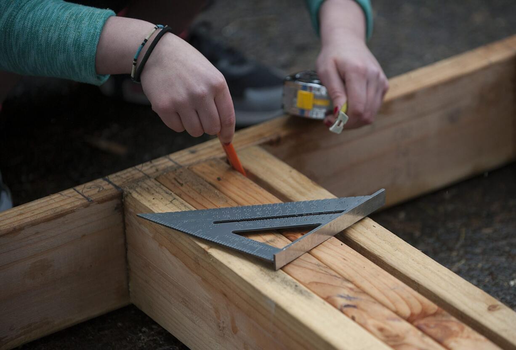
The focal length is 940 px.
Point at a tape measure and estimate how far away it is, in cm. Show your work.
Position in the image: (310, 99)
Opposite edges: (284, 79), (344, 125)
Size in the image = √((344 − 284)² + (125 − 79)²) = 76 px
True size ≈ 8.3 cm
Depth = focal length × true size ÷ size in the image = 940 × 8.3 ÷ 76 = 102.7 cm
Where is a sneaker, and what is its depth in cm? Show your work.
Position in the image: (238, 77)
Opposite edges: (112, 75), (281, 86)
Size in the image = √((281 − 112)² + (86 − 75)²) = 169 px
True size ≈ 24.2 cm
Depth = focal length × true size ÷ size in the image = 940 × 24.2 ÷ 169 = 134.6 cm
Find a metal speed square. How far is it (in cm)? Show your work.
Position in the image: (272, 220)
Opposite edges: (139, 216), (383, 203)
Size in the image = √((383 − 139)² + (216 − 203)²) = 244 px
True size ≈ 22.7 cm
Depth = focal length × true size ÷ size in the image = 940 × 22.7 ÷ 244 = 87.5 cm
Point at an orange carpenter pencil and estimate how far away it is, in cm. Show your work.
Position in the image: (233, 157)
Opposite edges: (221, 141), (244, 176)
Size in the image = √((244 − 221)² + (176 − 141)²) = 42 px
True size ≈ 4.2 cm
Depth = focal length × true size ÷ size in the image = 940 × 4.2 ÷ 42 = 94.0 cm
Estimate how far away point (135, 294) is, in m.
0.992
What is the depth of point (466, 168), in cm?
122.1
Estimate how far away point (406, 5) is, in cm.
179.6
